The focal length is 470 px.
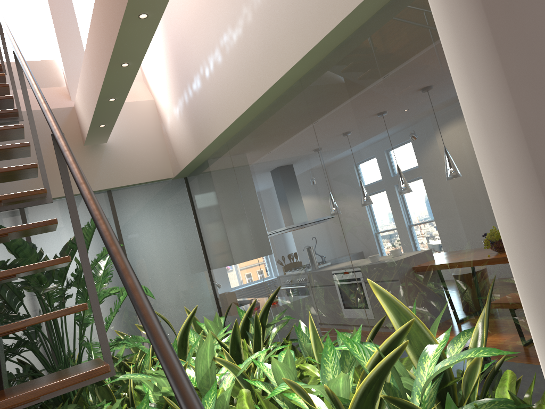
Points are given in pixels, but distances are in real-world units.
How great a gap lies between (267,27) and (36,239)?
2.83 m

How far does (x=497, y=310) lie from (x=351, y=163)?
1.01m

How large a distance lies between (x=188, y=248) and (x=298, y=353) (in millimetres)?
2041

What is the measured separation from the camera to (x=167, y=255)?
4618 mm

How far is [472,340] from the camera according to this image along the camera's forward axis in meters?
1.71

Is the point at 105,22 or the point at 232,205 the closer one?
the point at 105,22

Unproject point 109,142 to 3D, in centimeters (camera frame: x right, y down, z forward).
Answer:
(-155, -59, 449)

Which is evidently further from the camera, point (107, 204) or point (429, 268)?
point (107, 204)

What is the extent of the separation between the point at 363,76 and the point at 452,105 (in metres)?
0.54

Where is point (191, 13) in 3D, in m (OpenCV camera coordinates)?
(-0.61, -1.44, 3.56)

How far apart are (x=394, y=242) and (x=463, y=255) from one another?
1.33 ft

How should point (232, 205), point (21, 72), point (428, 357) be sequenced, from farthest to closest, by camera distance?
point (232, 205)
point (21, 72)
point (428, 357)

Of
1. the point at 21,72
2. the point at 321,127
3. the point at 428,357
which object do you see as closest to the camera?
the point at 428,357

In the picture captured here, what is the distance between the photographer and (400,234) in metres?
2.29

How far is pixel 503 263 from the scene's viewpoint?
1.83 metres

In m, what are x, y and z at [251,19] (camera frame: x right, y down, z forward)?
(-0.13, -1.11, 2.82)

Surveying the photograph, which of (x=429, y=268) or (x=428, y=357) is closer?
(x=428, y=357)

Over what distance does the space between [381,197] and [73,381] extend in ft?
5.38

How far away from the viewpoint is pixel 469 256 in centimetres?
196

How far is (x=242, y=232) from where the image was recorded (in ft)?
12.7

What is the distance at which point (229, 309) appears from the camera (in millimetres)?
4356

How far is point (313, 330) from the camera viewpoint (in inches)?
94.7

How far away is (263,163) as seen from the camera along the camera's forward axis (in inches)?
132
